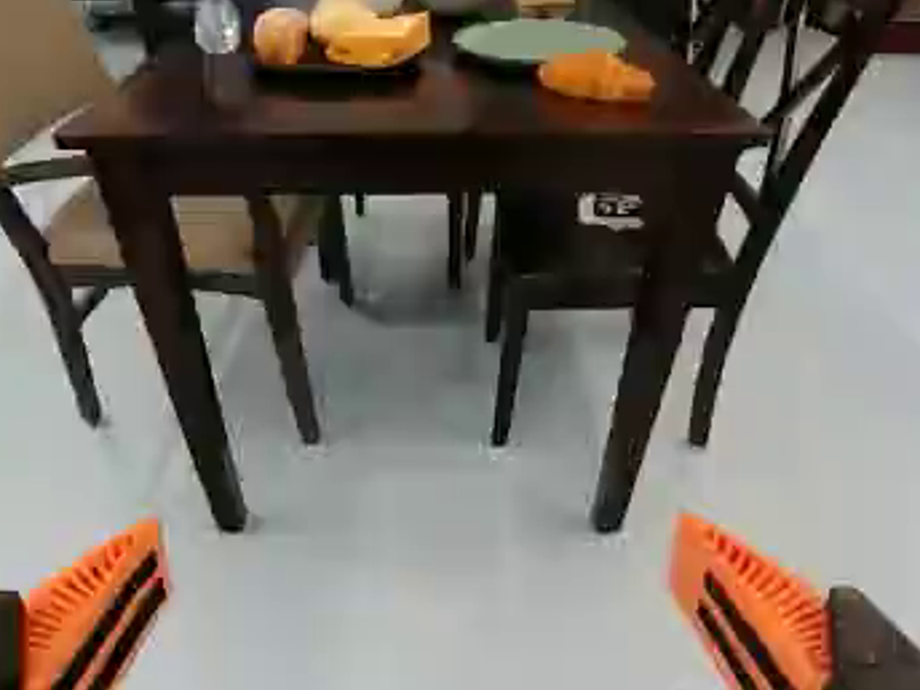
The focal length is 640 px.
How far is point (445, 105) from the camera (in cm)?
75.6
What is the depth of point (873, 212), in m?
2.18
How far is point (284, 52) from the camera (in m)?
0.85
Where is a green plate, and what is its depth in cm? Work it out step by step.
Pixel: (520, 46)
Opposite edges: (455, 42), (624, 42)
Apparent size = 624 - 455 = 169 px
Actual size ≈ 24.7 cm
Distance from the camera = focal length * actual size / apparent size = 640 * 24.7 / 169 = 93.5 cm
